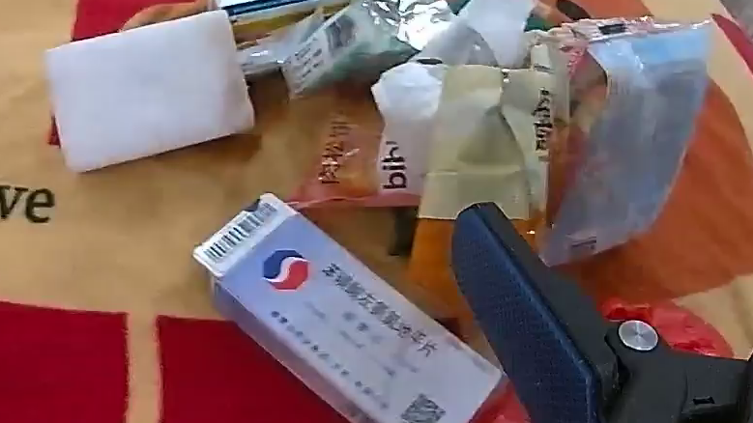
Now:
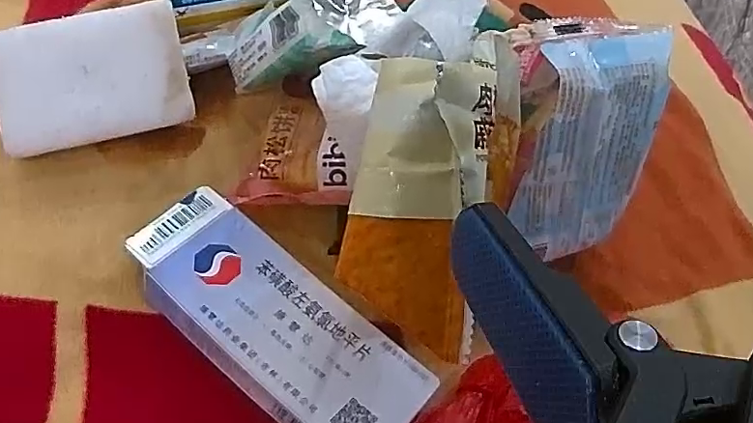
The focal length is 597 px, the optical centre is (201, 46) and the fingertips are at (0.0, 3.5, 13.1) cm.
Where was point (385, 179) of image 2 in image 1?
[452, 183]
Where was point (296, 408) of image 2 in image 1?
[368, 406]
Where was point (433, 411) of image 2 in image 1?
[496, 403]
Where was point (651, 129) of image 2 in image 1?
[691, 123]
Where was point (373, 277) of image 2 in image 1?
[446, 277]
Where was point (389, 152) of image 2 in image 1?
[456, 156]
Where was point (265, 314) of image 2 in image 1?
[334, 316]
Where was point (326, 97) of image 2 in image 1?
[388, 103]
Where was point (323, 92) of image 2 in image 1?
[384, 98]
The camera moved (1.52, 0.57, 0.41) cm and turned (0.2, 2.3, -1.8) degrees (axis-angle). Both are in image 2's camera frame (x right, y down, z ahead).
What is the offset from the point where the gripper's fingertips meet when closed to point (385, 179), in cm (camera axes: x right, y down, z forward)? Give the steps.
In image 1: (452, 183)
Lens distortion: too large to triangulate
Estimated depth ≈ 16.4 cm
Right of the camera ≈ 5.3 cm
Down from the camera ≈ 3.9 cm
From the fingertips = (right, down, depth) − fingertips = (5.3, 3.9, 16.4) − (0.0, 3.5, 13.1) = (5.3, 0.4, 3.3) cm
Between the fingers? no
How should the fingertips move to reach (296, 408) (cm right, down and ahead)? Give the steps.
In image 1: (368, 406)
Lens distortion: too large to triangulate
Estimated depth ≈ 17.0 cm
Right of the camera ≈ 3.1 cm
Down from the camera ≈ 12.1 cm
From the fingertips = (right, down, depth) − fingertips = (3.1, 12.1, 17.0) − (0.0, 3.5, 13.1) = (3.1, 8.6, 3.9) cm
Between the fingers? no
